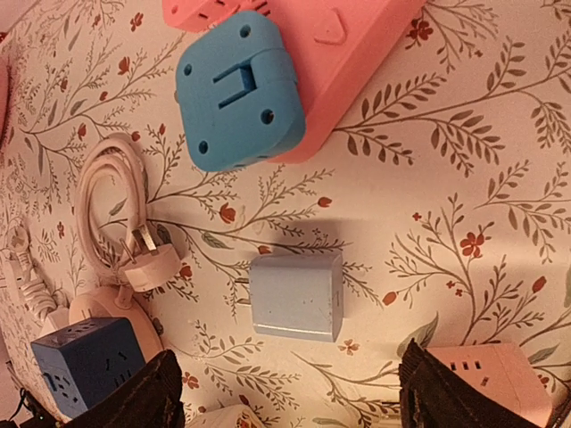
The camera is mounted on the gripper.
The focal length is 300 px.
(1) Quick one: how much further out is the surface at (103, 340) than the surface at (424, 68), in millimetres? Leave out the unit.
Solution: 23
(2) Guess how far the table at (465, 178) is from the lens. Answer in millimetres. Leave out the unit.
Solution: 131
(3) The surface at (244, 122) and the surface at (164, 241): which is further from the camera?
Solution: surface at (164, 241)
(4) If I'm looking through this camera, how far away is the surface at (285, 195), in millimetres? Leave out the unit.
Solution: 164
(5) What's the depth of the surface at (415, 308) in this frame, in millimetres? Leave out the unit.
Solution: 145
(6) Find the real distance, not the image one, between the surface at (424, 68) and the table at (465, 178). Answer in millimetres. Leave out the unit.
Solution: 59
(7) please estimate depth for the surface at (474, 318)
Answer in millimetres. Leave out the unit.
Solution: 133
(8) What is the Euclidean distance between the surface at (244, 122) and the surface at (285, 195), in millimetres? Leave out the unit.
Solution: 57
